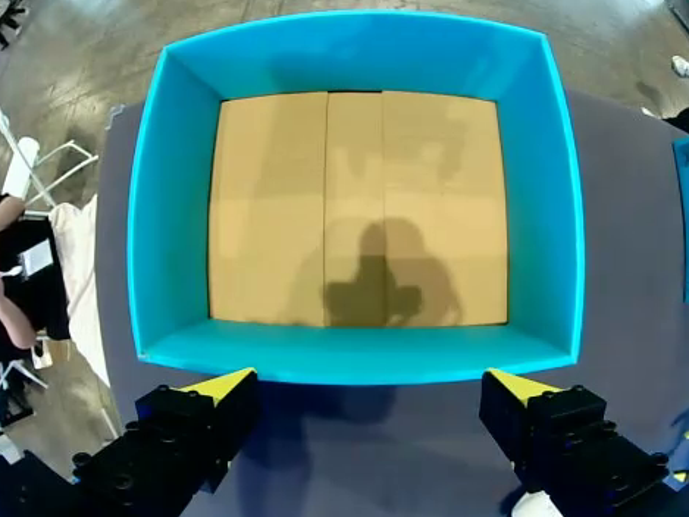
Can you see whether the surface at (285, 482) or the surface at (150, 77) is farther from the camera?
the surface at (150, 77)
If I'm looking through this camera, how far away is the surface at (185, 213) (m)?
0.305 metres
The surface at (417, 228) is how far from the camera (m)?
0.334 metres
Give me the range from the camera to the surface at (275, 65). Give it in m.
0.283 metres
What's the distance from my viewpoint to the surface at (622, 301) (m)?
0.312 metres
